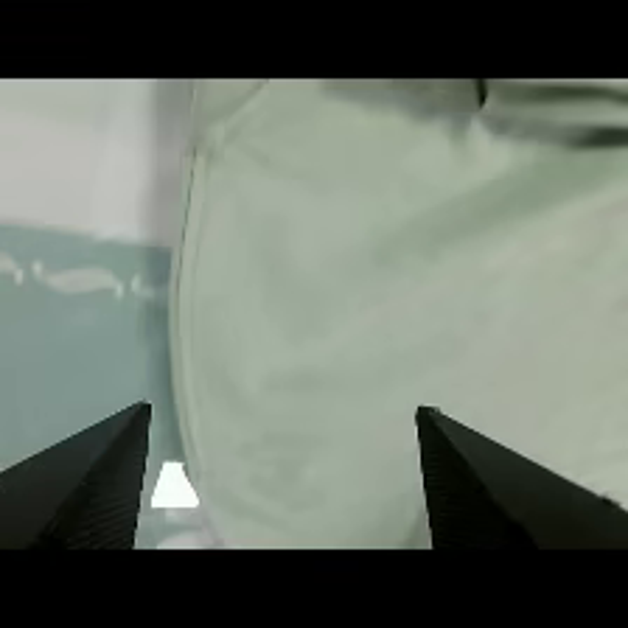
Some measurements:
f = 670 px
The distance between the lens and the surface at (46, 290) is 246 mm.
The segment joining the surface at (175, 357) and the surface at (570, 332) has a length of 236 mm.
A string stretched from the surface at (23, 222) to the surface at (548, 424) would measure 319 mm.
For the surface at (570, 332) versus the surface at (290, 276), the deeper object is the surface at (570, 332).
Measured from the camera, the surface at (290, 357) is 306 mm away.
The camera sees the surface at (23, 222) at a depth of 235 mm.
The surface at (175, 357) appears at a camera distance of 279 mm.
